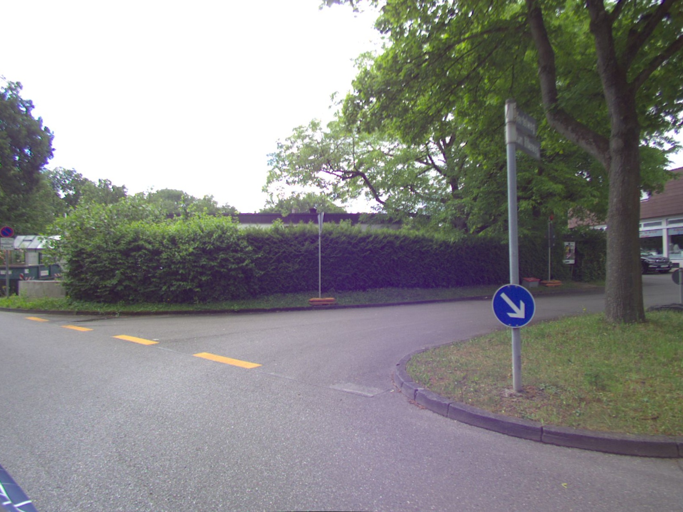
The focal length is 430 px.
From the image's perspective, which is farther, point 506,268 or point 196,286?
point 506,268

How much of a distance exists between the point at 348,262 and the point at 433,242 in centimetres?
392

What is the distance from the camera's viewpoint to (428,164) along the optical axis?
24.7 metres

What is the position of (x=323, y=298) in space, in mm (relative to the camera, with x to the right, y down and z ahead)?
(-607, 1356, 14126)

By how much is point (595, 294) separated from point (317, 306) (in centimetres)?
1077

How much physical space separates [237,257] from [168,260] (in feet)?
7.00

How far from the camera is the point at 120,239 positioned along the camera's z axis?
44.3 feet

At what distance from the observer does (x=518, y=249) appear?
62.0 ft

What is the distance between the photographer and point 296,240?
48.4 ft

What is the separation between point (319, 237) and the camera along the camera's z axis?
1518 centimetres

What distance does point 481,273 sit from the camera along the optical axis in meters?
18.4

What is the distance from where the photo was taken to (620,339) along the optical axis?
6.17 metres

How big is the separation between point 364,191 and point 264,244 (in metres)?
14.9

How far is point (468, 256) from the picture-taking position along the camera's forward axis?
17.8 metres

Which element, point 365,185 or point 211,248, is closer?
point 211,248

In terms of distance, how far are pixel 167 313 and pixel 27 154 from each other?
116 ft

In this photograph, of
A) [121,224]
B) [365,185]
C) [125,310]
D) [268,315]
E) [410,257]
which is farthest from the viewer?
[365,185]

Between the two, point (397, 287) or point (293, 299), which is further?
point (397, 287)

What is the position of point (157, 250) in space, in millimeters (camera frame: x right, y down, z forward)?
(-5866, -170, 13381)

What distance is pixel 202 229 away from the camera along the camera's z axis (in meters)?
13.9

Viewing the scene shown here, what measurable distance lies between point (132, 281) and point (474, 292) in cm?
1272

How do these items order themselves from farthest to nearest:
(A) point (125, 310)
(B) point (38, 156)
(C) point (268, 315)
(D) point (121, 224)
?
(B) point (38, 156) → (D) point (121, 224) → (A) point (125, 310) → (C) point (268, 315)

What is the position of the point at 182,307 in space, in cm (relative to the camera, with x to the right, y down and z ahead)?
(-501, 158, 1322)
